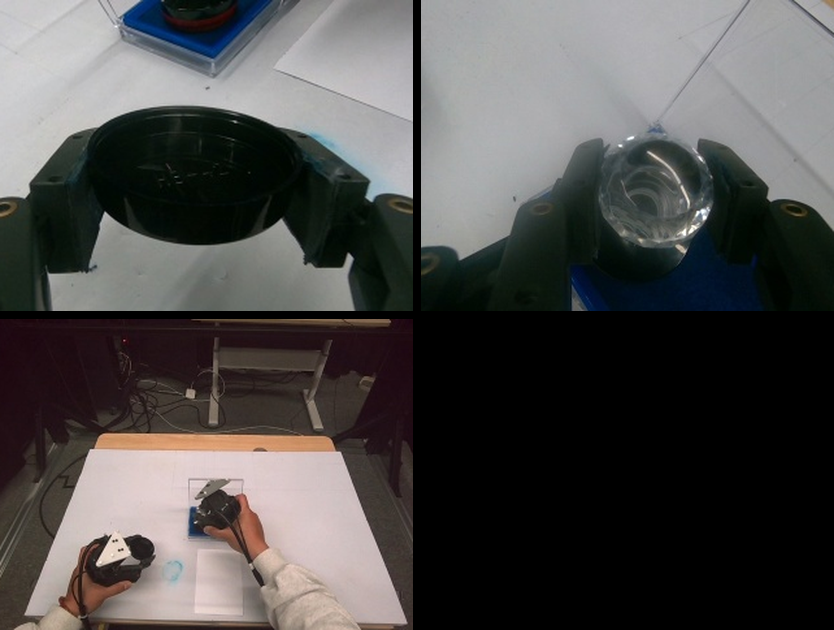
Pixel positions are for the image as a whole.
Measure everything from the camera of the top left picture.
Grasp planning: width of the round black plastic cap at (193,172) (m)? Leave out the unit. 0.057
How far off is the round black plastic cap at (193,172) from whoever took this picture (m)? Leave out the unit. 0.105
